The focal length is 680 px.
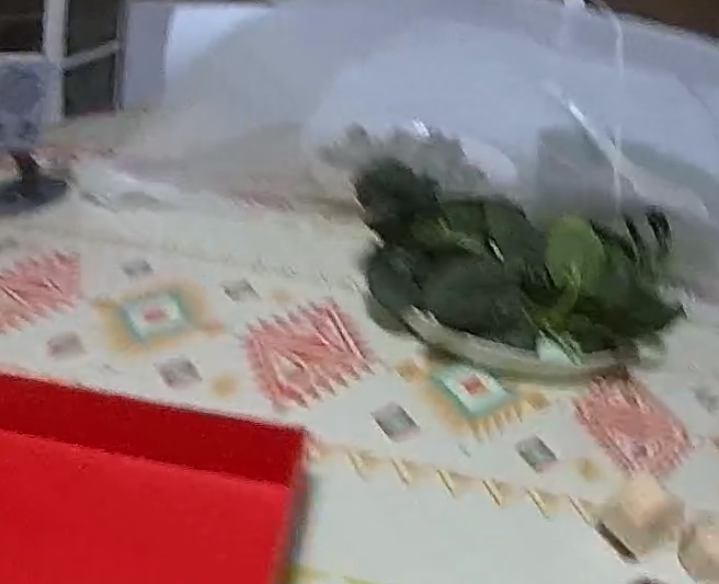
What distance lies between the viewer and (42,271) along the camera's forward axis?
408 mm

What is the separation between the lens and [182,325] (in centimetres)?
37.3

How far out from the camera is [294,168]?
522mm

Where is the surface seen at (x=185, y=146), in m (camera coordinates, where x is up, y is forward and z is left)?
(0.118, 0.515, 0.138)

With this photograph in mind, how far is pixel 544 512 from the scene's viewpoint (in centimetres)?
28.0

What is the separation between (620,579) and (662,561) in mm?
27

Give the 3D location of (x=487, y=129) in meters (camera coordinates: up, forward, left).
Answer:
(0.143, 0.569, -0.106)

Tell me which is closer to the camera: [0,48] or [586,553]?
[586,553]

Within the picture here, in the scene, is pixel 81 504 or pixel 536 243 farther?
pixel 536 243

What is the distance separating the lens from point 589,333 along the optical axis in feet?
1.214

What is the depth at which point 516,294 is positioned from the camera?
0.363 metres

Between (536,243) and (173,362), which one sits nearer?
(173,362)

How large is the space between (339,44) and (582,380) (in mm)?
338

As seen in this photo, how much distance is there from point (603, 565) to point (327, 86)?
42.4 centimetres

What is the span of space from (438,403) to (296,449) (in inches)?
4.09

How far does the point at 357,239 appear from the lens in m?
0.492

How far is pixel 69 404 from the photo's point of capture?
0.266 meters

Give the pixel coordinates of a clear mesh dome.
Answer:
(584, 94)
